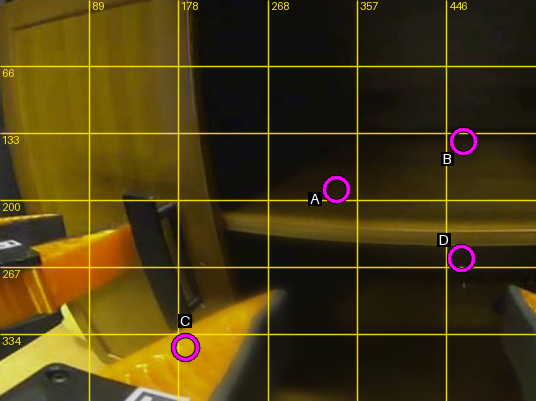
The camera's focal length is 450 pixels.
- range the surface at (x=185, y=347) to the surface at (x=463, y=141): 415 mm
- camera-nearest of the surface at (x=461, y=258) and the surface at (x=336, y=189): The surface at (x=336, y=189)
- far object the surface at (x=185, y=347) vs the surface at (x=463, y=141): The surface at (x=463, y=141)
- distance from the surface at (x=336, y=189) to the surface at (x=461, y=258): 379 mm
